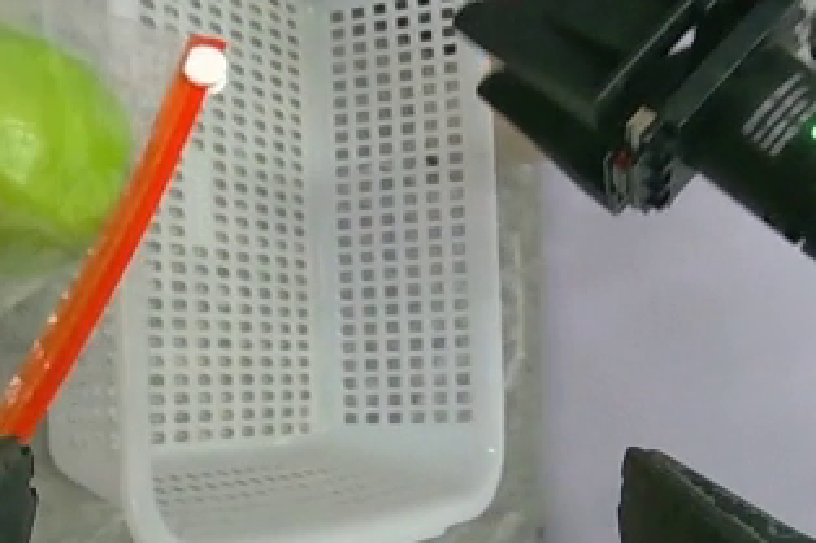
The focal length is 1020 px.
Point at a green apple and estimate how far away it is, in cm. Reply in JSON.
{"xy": [32, 131], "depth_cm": 28.3}
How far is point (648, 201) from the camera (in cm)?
41.8
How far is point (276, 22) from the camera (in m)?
0.582
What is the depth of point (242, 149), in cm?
56.0
